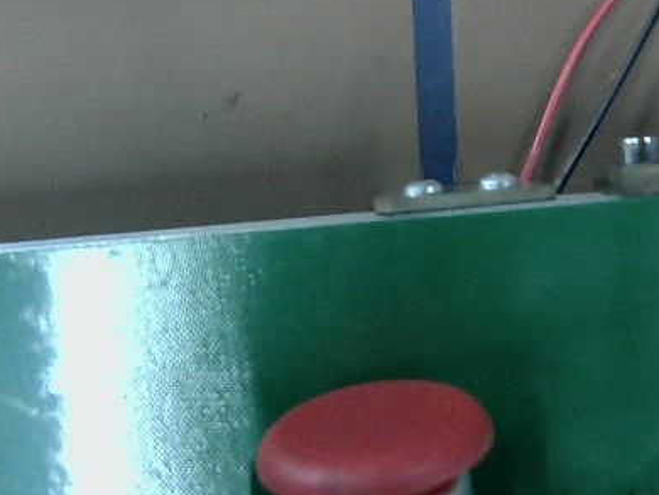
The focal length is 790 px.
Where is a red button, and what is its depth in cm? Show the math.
Position in the image: (375, 451)
Edges: (259, 451), (487, 451)
Size in the image = 487 − 259 = 228 px
True size ≈ 4.0 cm
Distance from the camera = focal length × true size ÷ size in the image = 790 × 4.0 ÷ 228 = 13.9 cm
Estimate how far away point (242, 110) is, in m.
0.22
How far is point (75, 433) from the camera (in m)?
0.16
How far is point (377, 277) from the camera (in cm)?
14.9
